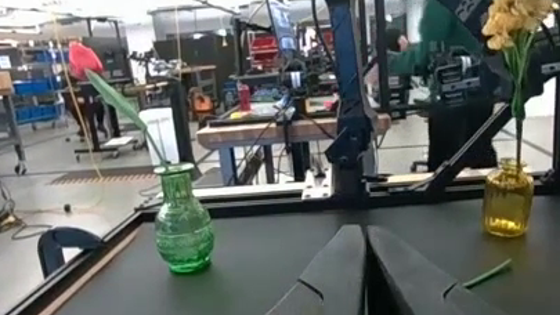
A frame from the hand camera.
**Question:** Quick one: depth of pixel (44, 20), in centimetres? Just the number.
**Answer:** 522.2

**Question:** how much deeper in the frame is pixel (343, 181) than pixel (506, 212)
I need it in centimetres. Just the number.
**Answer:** 21.0

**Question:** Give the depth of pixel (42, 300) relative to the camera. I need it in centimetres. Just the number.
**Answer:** 56.1

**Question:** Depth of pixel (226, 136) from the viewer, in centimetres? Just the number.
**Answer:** 191.9

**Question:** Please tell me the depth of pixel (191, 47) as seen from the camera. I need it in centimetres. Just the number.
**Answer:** 502.9

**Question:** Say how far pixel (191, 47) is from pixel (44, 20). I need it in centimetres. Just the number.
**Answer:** 165.4

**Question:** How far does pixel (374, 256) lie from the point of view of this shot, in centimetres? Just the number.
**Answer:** 8.6

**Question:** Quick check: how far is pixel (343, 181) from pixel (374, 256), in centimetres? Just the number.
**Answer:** 69.2

